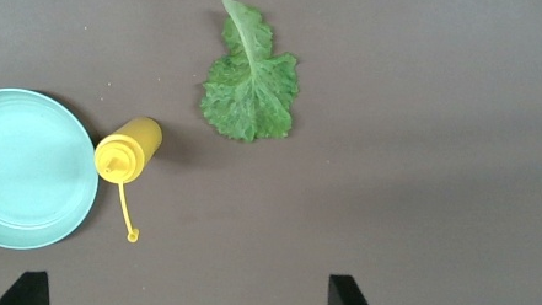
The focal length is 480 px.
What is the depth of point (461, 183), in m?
0.591
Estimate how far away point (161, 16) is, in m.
0.566
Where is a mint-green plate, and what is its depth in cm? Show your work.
Position in the image: (15, 169)
Edges: (2, 90), (28, 248)
Size in the image = sqrt((28 - 2)^2 + (248 - 90)^2) = 160 px
True size: about 19.6 cm
Depth = focal length * true size / size in the image = 480 * 19.6 / 160 = 58.8 cm
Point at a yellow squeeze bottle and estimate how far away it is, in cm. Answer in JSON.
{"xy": [124, 153], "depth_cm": 43.1}
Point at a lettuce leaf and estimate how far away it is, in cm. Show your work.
Position in the image: (250, 85)
Edges: (239, 140), (266, 23)
Size in the image = sqrt((266 - 239)^2 + (140 - 23)^2) = 120 px
True size: about 14.1 cm
Depth = focal length * true size / size in the image = 480 * 14.1 / 120 = 56.4 cm
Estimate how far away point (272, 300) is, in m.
0.615
